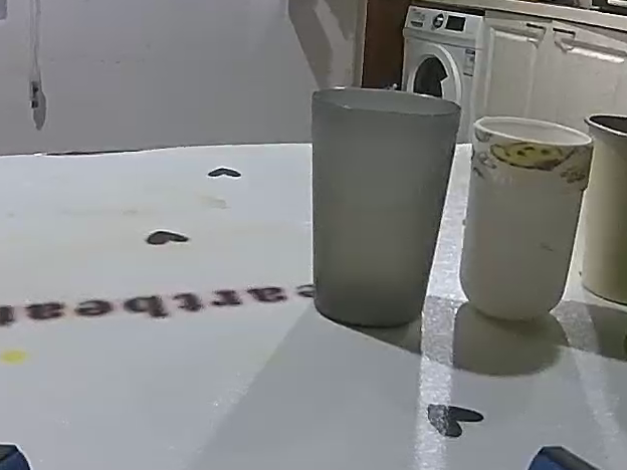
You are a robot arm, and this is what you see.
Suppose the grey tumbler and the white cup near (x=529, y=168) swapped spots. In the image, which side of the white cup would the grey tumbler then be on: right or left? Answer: right
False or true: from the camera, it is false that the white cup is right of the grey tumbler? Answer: false
